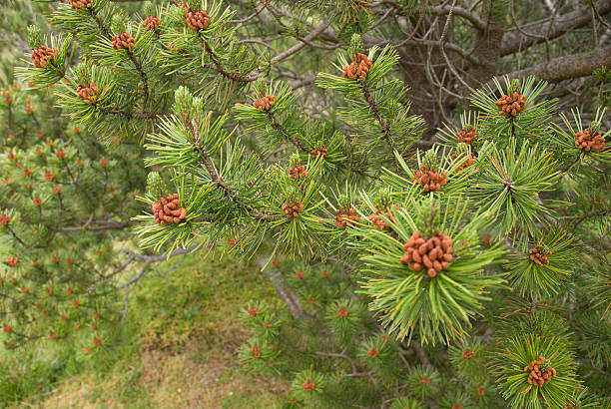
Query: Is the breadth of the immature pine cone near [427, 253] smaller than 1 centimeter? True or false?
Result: False
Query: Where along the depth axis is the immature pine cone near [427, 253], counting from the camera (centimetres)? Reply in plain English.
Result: The immature pine cone near [427, 253] lies at roughly 26.4 centimeters from the camera.
